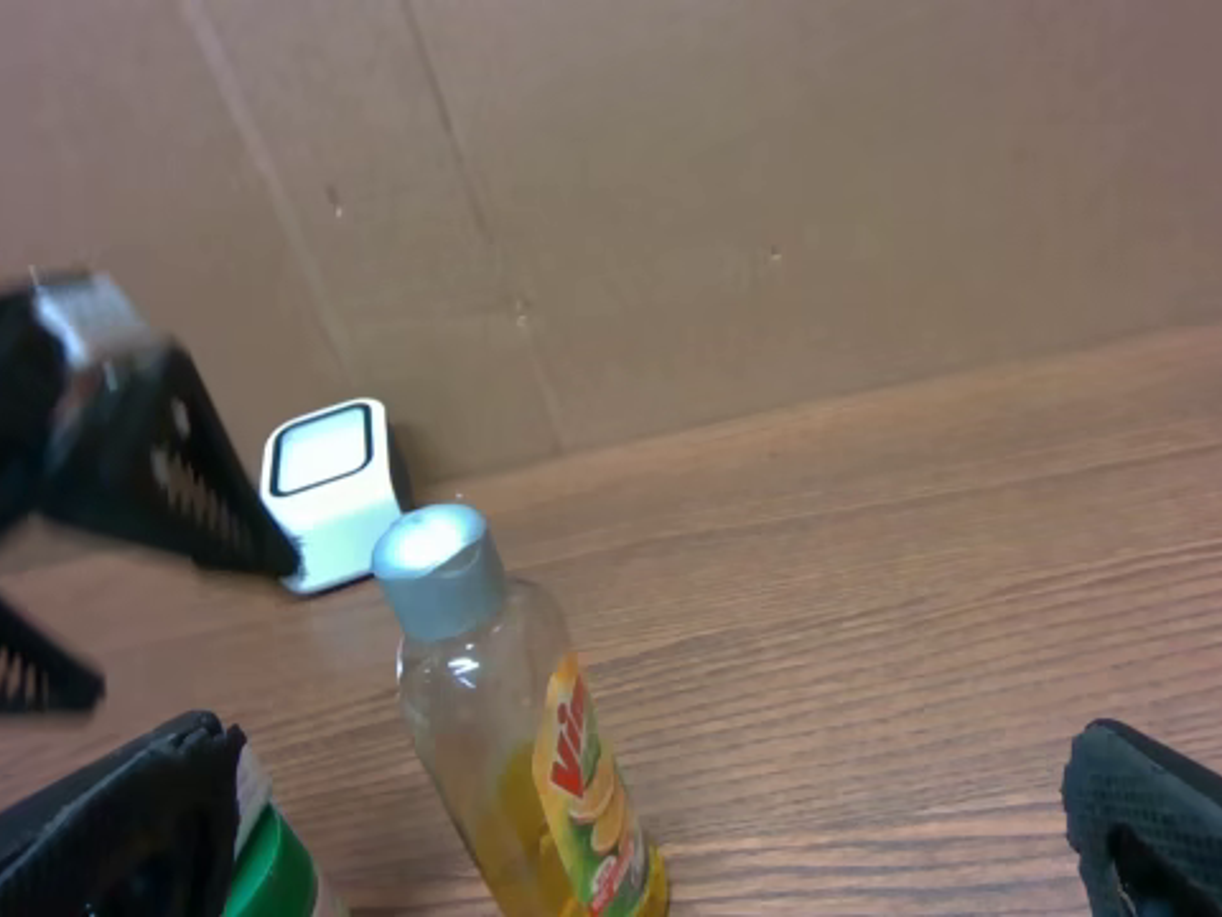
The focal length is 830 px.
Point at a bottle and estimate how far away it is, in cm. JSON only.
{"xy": [512, 750], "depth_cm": 22.2}
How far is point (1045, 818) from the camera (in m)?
0.276
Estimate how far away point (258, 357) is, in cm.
64.3
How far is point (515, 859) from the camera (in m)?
0.236
